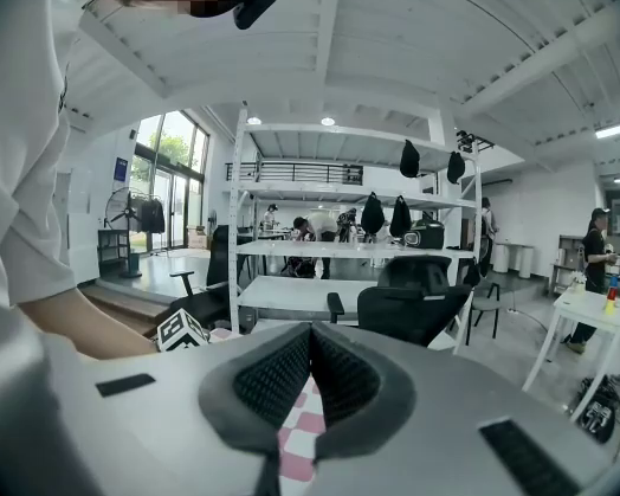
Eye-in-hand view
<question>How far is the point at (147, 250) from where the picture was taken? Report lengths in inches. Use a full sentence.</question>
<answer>From where the picture was taken, the point at (147, 250) is about 146.4 in away.</answer>
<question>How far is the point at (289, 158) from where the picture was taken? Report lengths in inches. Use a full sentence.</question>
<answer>From where the picture was taken, the point at (289, 158) is about 63.5 in away.</answer>
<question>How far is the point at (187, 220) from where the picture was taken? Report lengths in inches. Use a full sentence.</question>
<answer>From where the picture was taken, the point at (187, 220) is about 208.8 in away.</answer>
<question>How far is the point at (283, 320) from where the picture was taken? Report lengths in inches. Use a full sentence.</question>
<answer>From where the picture was taken, the point at (283, 320) is about 70.4 in away.</answer>
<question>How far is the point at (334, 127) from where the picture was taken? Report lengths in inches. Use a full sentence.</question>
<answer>From where the picture was taken, the point at (334, 127) is about 40.7 in away.</answer>
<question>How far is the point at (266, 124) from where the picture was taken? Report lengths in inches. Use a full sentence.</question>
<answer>From where the picture was taken, the point at (266, 124) is about 40.2 in away.</answer>
